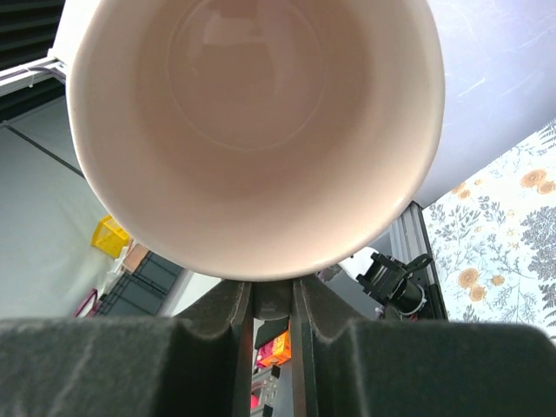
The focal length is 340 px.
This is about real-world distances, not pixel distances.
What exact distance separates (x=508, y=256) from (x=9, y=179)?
3186 mm

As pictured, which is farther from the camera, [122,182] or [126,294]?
[126,294]

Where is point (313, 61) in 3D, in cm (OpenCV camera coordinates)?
(1.3, -5.6, 12.7)

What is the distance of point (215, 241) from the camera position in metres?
0.106

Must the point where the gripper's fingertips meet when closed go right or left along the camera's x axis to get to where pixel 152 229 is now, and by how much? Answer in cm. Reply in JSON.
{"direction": "left", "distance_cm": 3.4}

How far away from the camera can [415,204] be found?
2.875ft

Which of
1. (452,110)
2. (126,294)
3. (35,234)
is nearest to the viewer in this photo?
(452,110)

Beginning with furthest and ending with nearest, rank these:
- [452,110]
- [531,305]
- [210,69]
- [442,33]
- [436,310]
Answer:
[452,110]
[442,33]
[436,310]
[531,305]
[210,69]

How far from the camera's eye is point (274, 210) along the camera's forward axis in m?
0.120

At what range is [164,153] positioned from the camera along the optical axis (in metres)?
0.114

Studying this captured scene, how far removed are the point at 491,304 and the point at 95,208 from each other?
306.0 centimetres

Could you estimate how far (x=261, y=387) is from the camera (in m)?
0.938

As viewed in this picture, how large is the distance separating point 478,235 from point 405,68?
0.655 m

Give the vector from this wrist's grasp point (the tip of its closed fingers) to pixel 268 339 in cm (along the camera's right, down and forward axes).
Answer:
(-2.6, 34.8, 83.5)

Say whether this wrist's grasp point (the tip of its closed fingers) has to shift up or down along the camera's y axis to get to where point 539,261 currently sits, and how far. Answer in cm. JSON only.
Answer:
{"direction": "down", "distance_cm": 5.5}

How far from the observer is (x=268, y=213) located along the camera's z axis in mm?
120

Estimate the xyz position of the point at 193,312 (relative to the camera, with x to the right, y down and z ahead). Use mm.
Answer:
(-20, 24, 80)

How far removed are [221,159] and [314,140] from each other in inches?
1.45

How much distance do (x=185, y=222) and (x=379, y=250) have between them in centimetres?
84.2

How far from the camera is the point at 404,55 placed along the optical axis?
92 millimetres

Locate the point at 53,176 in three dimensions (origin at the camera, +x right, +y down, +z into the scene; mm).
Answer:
(-1887, -298, 2835)

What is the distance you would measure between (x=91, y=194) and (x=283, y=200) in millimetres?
3287

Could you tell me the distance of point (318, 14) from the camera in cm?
11.5

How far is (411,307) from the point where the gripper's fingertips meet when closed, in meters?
0.570

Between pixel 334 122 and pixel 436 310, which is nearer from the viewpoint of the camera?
pixel 334 122

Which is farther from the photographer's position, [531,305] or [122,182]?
[531,305]

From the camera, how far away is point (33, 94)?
3.016m
